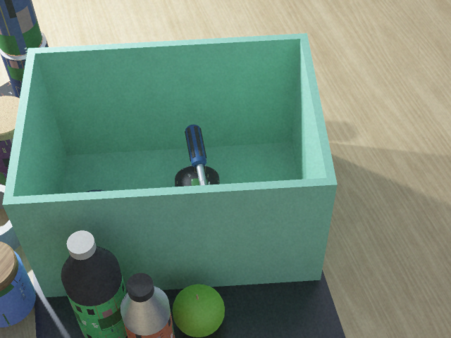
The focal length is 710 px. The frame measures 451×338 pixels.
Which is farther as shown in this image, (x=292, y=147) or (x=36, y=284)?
(x=292, y=147)

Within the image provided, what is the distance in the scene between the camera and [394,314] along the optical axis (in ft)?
3.120

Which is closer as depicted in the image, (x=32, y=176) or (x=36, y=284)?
(x=32, y=176)

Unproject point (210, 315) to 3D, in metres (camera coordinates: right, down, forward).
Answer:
(-0.019, 0.185, 0.893)

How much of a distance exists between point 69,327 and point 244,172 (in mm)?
349

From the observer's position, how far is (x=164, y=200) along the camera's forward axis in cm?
81.3

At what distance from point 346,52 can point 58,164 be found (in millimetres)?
549

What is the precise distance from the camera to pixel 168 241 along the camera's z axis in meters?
0.882

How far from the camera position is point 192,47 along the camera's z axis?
964 millimetres

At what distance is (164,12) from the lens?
1.346m

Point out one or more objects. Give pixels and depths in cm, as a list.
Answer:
- bottle (94, 287): 80.3 cm

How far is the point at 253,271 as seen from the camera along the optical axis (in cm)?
95.3

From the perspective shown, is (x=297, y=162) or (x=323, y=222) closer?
(x=323, y=222)

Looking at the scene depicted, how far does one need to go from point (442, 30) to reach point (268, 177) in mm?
473

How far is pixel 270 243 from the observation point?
899 millimetres

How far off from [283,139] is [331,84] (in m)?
0.163

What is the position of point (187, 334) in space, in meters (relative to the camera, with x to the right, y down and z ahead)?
(-0.048, 0.213, 0.912)

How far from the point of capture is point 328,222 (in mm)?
869
